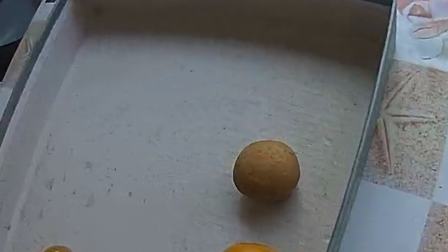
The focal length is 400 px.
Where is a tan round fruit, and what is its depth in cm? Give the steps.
Position in the image: (265, 174)
Endpoints: (233, 170), (299, 170)
Apparent size = 299 − 233 = 66 px
True size ≈ 2.7 cm
Depth = focal length × true size ÷ apparent size = 400 × 2.7 ÷ 66 = 16.4 cm
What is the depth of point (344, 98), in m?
0.182
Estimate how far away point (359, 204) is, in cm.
17.3
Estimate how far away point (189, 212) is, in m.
0.194
